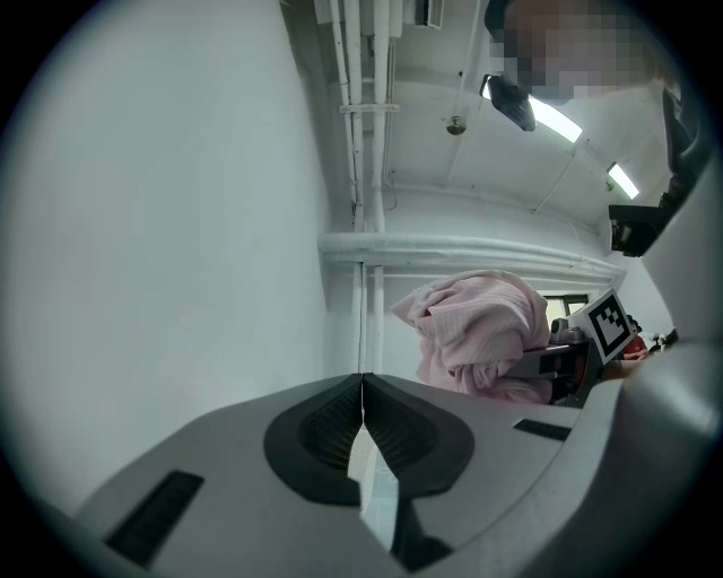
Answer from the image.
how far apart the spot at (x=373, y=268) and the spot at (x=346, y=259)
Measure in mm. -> 300 mm.
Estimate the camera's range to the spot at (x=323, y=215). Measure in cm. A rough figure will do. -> 148 cm.
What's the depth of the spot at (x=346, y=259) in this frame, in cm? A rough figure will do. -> 151 cm.
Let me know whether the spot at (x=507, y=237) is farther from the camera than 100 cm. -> Yes.
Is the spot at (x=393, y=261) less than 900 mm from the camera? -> No.
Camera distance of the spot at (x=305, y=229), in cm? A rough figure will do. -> 109 cm.
